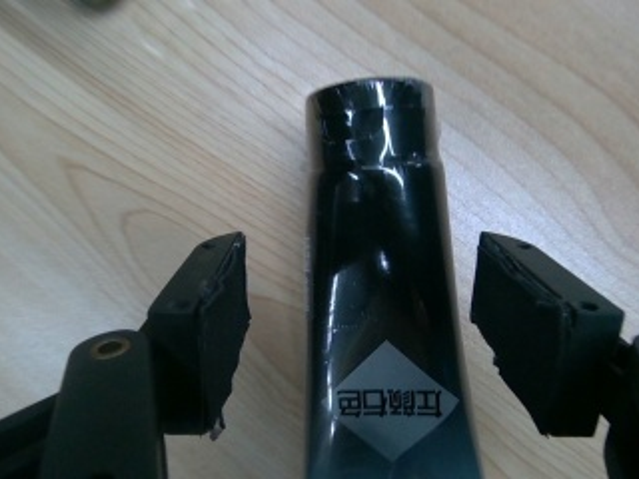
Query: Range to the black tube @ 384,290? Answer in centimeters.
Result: approx. 10.7 centimeters
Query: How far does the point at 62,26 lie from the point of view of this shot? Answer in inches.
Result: approx. 6.2 inches
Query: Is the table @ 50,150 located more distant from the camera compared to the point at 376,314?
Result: yep
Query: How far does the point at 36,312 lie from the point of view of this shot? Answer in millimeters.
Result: approx. 153 millimeters
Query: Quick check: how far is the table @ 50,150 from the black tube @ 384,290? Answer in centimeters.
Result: approx. 13.0 centimeters
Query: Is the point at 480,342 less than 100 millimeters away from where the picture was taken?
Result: nope
